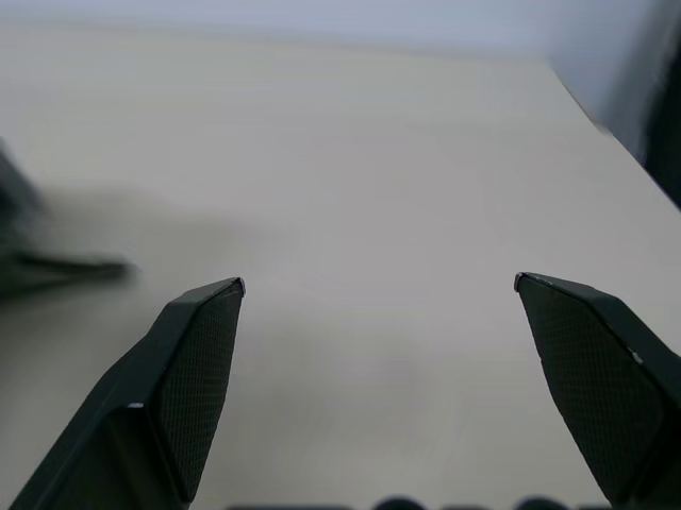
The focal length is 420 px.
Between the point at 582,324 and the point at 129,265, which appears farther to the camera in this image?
the point at 129,265

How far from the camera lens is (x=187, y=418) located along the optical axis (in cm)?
7.0

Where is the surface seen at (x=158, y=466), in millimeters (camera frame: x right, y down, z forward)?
(-27, 32, 63)

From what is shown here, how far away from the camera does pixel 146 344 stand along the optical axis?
0.224 ft

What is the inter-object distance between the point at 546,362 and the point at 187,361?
7.4 cm

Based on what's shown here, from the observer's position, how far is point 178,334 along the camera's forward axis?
0.228 ft

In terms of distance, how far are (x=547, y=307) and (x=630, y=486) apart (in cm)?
3.5

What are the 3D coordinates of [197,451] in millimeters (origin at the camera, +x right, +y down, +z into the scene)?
(-24, 35, 74)

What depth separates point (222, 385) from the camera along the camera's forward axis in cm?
8.9

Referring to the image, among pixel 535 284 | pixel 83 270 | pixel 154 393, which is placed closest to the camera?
pixel 154 393

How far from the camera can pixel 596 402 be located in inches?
2.89

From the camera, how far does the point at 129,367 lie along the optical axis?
64 millimetres

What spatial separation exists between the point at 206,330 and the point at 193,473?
0.025 meters

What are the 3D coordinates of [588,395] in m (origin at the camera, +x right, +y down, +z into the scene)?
(0.046, 0.026, 0.075)

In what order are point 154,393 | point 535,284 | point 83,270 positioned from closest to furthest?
1. point 154,393
2. point 535,284
3. point 83,270

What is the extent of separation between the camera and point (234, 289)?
0.329 ft

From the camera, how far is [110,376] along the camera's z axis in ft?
0.208

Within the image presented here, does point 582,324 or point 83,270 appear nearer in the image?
point 582,324

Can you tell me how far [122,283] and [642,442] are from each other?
21.4 centimetres

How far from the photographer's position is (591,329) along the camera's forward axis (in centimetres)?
7.4

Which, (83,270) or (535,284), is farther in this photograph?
(83,270)
